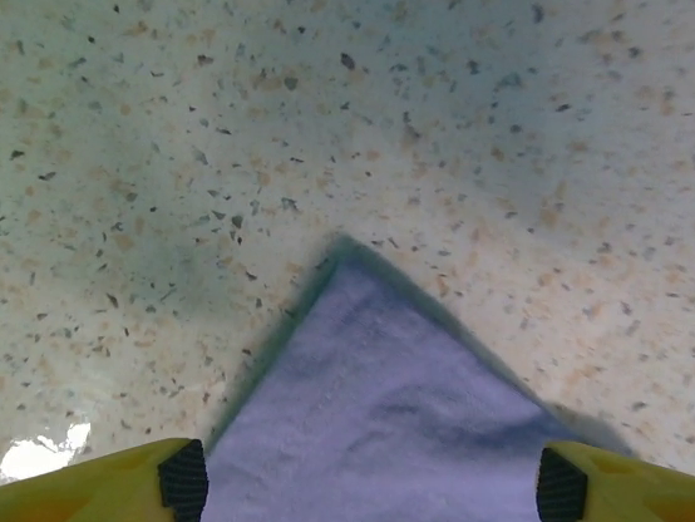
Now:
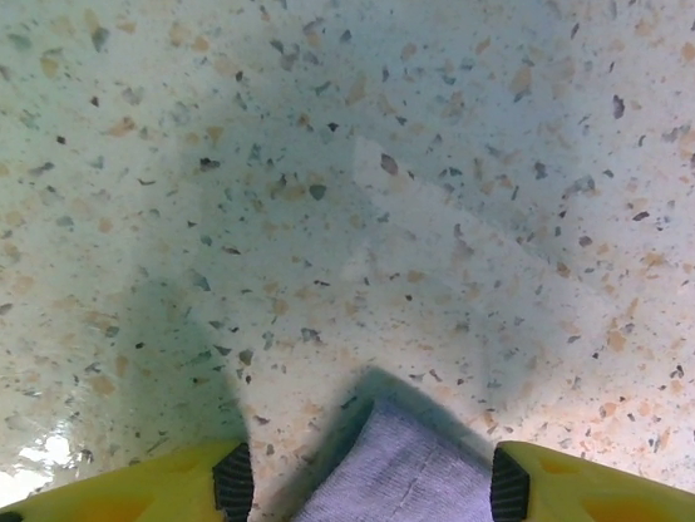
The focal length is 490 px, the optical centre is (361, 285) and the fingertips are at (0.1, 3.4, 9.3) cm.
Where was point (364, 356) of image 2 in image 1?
[333, 224]
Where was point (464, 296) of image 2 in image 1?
[414, 174]
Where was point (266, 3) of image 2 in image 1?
out of view
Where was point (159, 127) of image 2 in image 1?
[166, 29]
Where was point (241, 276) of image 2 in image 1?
[232, 153]
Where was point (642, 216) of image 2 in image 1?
[564, 108]
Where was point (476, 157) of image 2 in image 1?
[418, 55]
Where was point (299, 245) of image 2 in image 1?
[277, 127]
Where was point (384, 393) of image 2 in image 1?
[351, 257]
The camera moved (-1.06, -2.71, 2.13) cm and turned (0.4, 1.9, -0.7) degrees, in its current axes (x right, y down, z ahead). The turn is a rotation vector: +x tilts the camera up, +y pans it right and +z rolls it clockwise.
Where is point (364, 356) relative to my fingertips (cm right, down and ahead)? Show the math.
Same point in image 1: (333, 224)
Lens distortion: small
With the camera's turn undone = (333, 224) rotated by (-0.4, -1.9, 0.7) degrees = (317, 227)
Parallax in y = 227 - 356 = -129 px
Pixels from centre = 227 - 285 = -58 px
Depth = (focal length × move down - pixels from centre × move ahead) / parallax = (490 × (-2.71) - (-58) × 2.13) / (-129) = (-1327.9 - (-123.54)) / (-129) = -1204.36 / (-129) = 9.3 cm
Right of the camera = (x - centre x) × depth / focal length = (364 - 361) × 9.3 / 490 = 0.1 cm
Down from the camera = (y - centre y) × depth / focal length = (356 - 285) × 9.3 / 490 = 1.3 cm
From the fingertips = (right, down, depth) - fingertips = (0.1, 1.3, 9.3) - (0.1, 3.4, 9.3) = (0.0, -2.1, 0.0) cm
Would closing now pinch that exact spot? maybe
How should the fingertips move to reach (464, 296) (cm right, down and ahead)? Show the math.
Same point in image 1: (414, 174)
Lens distortion: small
With the camera's turn undone = (414, 174) rotated by (-0.4, -1.9, 0.7) degrees = (399, 178)
Parallax in y = 178 - 296 = -118 px
Pixels from centre = 178 - 285 = -107 px
Depth = (focal length × move down - pixels from centre × move ahead) / parallax = (490 × (-2.71) - (-107) × 2.13) / (-118) = (-1327.9 - (-227.91)) / (-118) = -1099.99 / (-118) = 9.3 cm
Right of the camera = (x - centre x) × depth / focal length = (464 - 361) × 9.3 / 490 = 2.0 cm
Down from the camera = (y - centre y) × depth / focal length = (296 - 285) × 9.3 / 490 = 0.2 cm
From the fingertips = (right, down, depth) - fingertips = (2.0, 0.2, 9.3) - (0.1, 3.4, 9.3) = (1.9, -3.2, 0.0) cm
Would closing now pinch that exact spot? no
